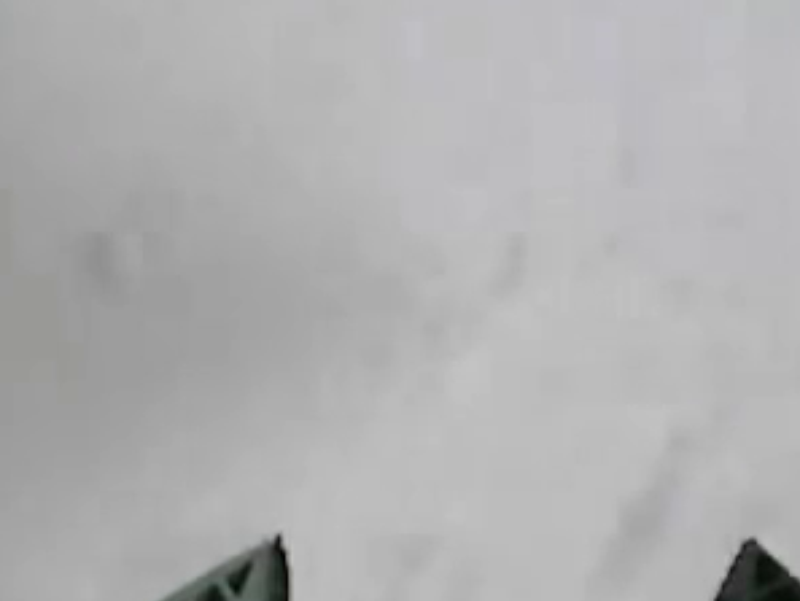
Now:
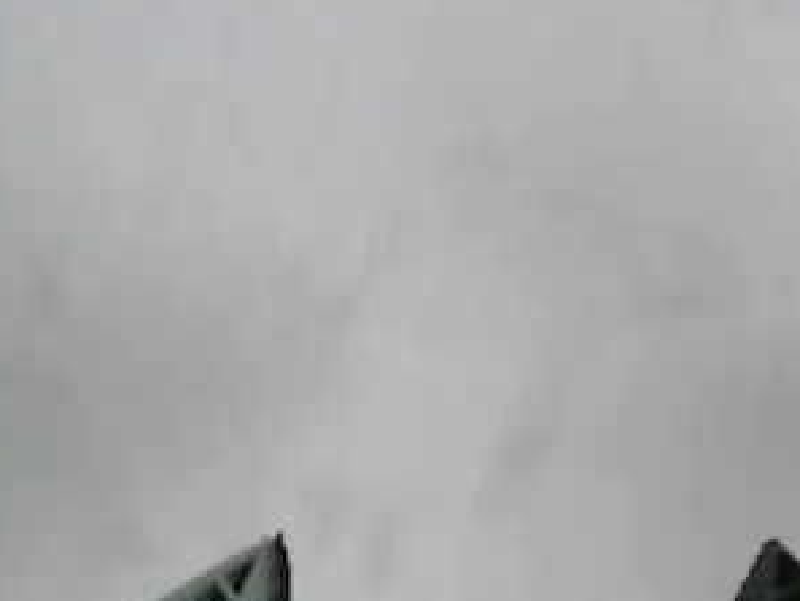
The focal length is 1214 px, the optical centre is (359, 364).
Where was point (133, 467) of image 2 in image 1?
[176, 490]
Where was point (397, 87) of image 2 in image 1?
[533, 70]
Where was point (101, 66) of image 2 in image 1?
out of view
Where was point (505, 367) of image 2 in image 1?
[624, 426]
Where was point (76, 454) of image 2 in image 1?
[111, 466]
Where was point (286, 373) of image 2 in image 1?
[367, 401]
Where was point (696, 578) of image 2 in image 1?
out of view
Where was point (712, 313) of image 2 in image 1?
out of view
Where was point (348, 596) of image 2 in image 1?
out of view
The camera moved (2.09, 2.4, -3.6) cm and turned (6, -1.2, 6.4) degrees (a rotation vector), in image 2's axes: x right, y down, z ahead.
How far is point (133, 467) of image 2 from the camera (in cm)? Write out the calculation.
In image 1: (176, 490)
Lens distortion: small
Corrected for the turn = (176, 490) rotated by (-6, 1.2, -6.4) degrees = (221, 638)
Shift in y = 638 - 467 = 171 px
Pixels from centre = 638 - 364 = 274 px
Depth = (focal length * move down - pixels from centre * move ahead) / shift = (1214 * 2.4 - 274 * (-3.6)) / 171 = (2913.6 - (-986.4)) / 171 = 3900 / 171 = 22.8 cm
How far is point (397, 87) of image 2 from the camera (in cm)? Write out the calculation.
In image 1: (533, 70)
Lens distortion: small
Corrected for the turn = (533, 70) rotated by (-6, 1.2, -6.4) degrees = (529, 182)
Shift in x = 529 - 397 = 132 px
Pixels from centre = 529 - 359 = 170 px
Depth = (focal length * move right - pixels from centre * move ahead) / shift = (1214 * 2.09 - 170 * (-3.6)) / 132 = (2537.26 - (-612)) / 132 = 3149.26 / 132 = 23.9 cm
